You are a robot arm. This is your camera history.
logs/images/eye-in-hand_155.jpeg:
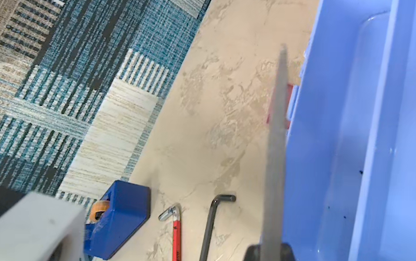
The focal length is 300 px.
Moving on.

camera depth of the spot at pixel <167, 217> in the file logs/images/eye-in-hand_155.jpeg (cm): 53
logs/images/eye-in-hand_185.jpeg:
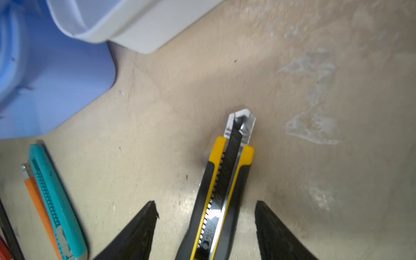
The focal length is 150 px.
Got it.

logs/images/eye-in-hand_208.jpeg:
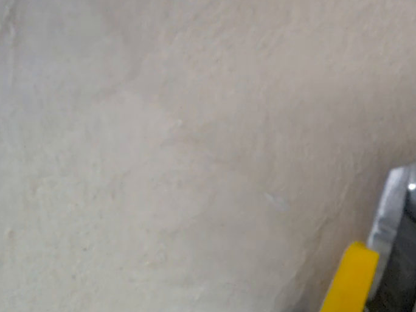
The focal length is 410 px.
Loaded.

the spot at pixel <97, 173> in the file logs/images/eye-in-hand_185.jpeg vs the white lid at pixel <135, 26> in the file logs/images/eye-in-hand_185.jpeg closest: white lid at pixel <135, 26> in the file logs/images/eye-in-hand_185.jpeg
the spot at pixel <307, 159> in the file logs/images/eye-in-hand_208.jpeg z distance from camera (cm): 9
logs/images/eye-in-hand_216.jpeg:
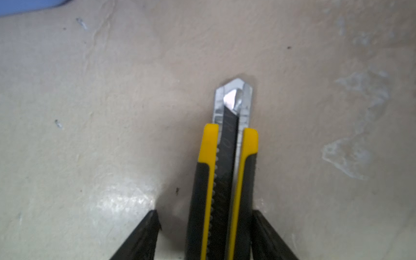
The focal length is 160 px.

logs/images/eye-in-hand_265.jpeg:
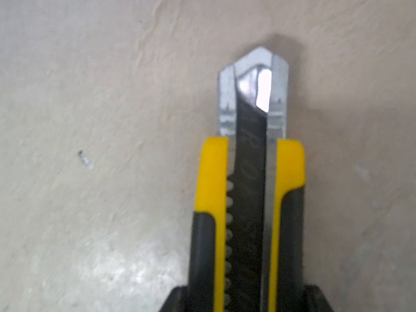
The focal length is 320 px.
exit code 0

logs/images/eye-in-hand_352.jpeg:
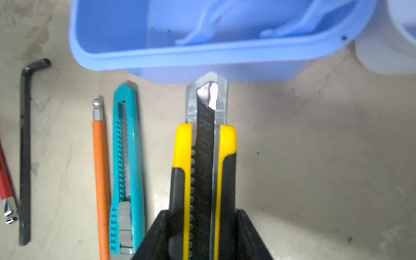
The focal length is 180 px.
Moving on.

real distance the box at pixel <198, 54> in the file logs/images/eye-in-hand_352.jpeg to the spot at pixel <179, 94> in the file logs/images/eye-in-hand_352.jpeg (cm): 8
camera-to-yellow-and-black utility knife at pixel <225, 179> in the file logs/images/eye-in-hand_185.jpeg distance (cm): 11
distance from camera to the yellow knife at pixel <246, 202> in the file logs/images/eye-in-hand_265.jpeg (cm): 9
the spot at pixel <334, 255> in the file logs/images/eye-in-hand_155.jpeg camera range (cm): 27
